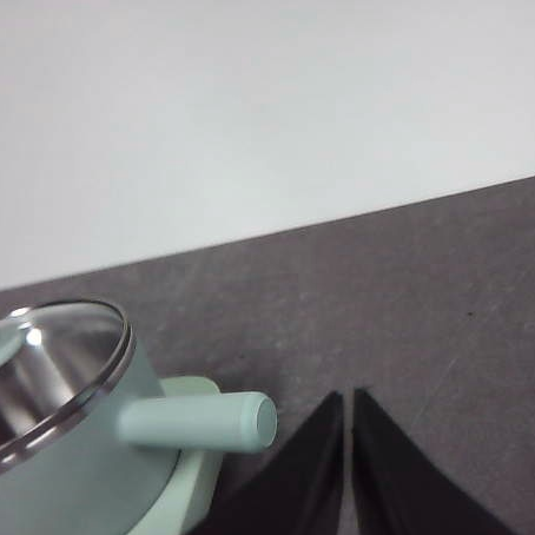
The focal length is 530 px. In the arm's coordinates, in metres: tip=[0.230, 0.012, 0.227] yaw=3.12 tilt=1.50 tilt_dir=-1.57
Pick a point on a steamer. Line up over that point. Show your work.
Steamer: at (66, 471)
Where the gripper would land: below the picture
Offset right in the picture ≈ -0.170 m
Offset up in the picture ≈ 0.103 m
Picture right, in the arm's axes = (cos(yaw), sin(yaw)) = (cos(3.12), sin(3.12)) = (-1.000, 0.022)
Picture up, in the arm's axes = (-sin(yaw), cos(yaw)) = (-0.022, -1.000)
Move = offset right × picture right + offset up × picture up = -0.170 × (-1.000, 0.022) + 0.103 × (-0.022, -1.000) = (0.168, -0.107) m
Goal = tip + move = (0.230, 0.012) + (0.168, -0.107) = (0.398, -0.095) m
Distance to move = √(0.168² + (-0.107)²) = 0.199 m
Lined up before the move (within 0.02 m)? 0.199 ≥ 0.02, so no
